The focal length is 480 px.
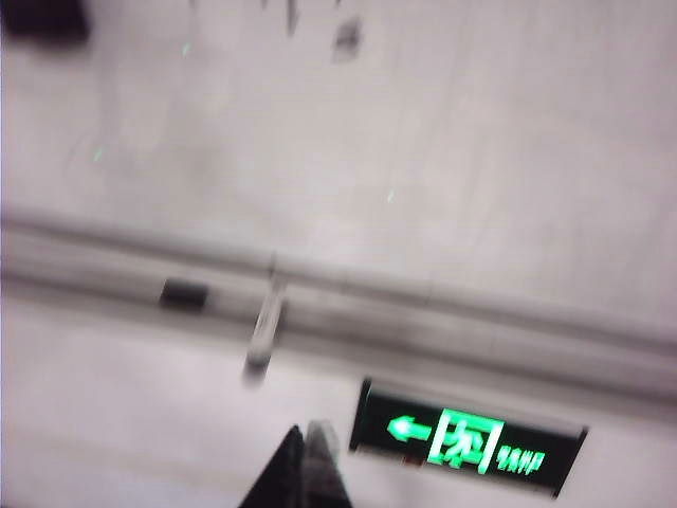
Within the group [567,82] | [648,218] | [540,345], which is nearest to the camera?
[567,82]

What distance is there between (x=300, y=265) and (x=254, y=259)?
0.04m

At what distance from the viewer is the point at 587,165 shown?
0.34 m

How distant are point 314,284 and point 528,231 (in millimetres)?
176

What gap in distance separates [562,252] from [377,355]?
0.532 ft

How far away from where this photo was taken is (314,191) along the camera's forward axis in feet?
1.23

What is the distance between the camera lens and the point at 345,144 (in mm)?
354

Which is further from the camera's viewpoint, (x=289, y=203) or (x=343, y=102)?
(x=289, y=203)

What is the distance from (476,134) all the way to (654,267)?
6.78 inches

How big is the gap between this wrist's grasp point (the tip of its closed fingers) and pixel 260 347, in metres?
0.25

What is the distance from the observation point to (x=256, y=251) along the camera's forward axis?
40.6 cm

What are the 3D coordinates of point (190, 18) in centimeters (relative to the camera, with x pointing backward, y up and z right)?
(-33.0, 15.9, -10.5)

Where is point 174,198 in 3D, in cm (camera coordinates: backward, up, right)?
(-39.4, 4.4, -13.9)

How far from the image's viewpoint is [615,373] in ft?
1.23

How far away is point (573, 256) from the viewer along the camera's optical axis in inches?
14.59

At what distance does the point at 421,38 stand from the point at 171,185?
220 millimetres

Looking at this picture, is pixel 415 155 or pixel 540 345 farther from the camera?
pixel 540 345

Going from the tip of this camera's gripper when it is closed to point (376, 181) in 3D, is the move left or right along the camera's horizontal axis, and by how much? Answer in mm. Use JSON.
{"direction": "right", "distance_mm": 33}

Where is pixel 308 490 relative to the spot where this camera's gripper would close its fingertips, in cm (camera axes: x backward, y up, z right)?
(1.9, -0.1, 0.3)

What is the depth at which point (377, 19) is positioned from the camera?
12.35 inches

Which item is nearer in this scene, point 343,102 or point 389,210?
point 343,102

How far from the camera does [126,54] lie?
346mm

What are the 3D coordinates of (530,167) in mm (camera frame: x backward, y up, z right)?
(-344, 60, 132)

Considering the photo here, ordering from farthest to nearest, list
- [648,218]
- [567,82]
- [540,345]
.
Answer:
[540,345] → [648,218] → [567,82]

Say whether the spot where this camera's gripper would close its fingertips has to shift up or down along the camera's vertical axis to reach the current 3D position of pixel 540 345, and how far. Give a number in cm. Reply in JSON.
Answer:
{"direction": "down", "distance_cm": 4.0}

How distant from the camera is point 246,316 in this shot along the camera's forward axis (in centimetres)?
38.9

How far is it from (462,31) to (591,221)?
166 millimetres
